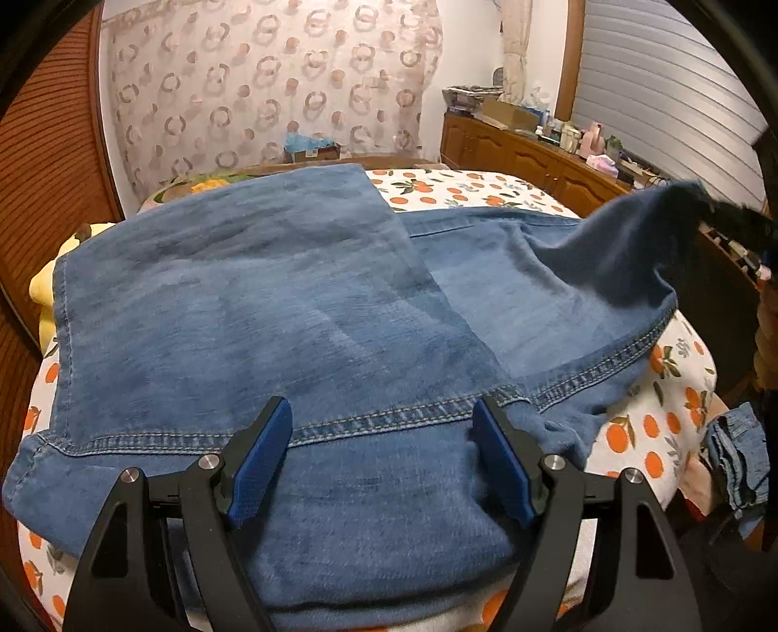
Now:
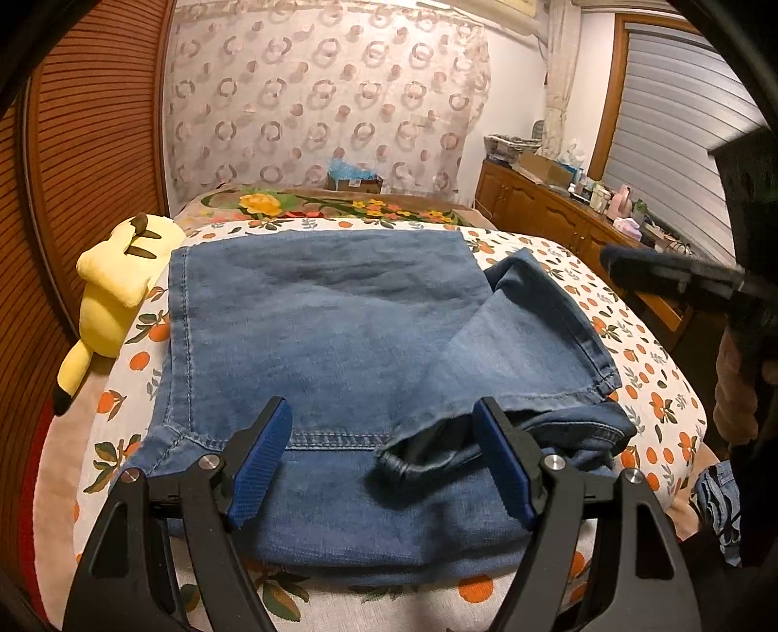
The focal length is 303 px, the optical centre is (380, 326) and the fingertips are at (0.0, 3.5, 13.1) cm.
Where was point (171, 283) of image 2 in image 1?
[56, 291]
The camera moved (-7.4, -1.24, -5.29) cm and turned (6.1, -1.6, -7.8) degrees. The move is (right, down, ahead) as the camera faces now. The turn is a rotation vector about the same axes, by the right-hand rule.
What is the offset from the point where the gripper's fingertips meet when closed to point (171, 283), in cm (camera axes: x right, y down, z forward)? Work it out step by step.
Same point in image 1: (56, 291)
Lens distortion: too large to triangulate
Estimated depth ≈ 18.0 cm
Right of the camera ≈ -15.2 cm
Down from the camera ≈ -3.2 cm
From the fingertips = (right, down, depth) - fingertips = (-15.2, -3.2, 18.0) - (0.0, 3.5, 13.1) = (-15.2, -6.7, 4.9) cm
Between the fingers? no
